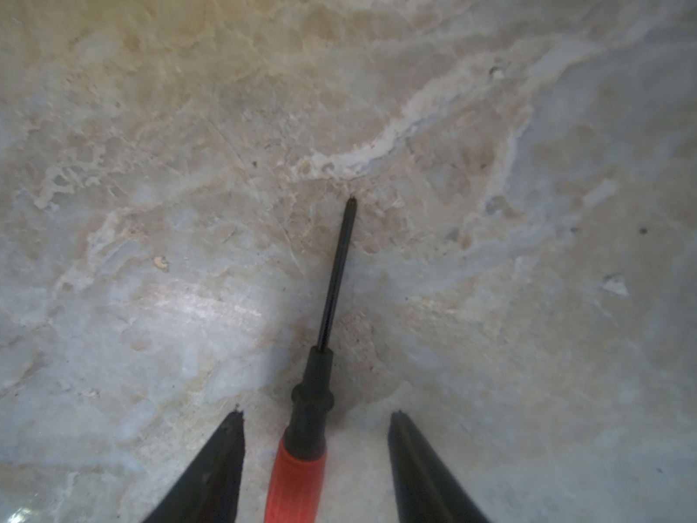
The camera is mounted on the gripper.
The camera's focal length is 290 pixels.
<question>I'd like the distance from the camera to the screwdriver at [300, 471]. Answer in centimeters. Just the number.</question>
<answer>9.9</answer>
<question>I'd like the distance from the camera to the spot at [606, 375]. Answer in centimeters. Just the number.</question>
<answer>11.1</answer>
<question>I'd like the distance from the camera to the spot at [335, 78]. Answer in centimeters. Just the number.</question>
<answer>8.9</answer>
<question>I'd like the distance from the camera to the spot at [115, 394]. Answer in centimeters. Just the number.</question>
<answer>10.6</answer>
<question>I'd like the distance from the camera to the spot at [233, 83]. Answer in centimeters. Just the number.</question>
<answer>8.7</answer>
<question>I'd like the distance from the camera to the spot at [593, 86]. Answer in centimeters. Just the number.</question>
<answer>9.3</answer>
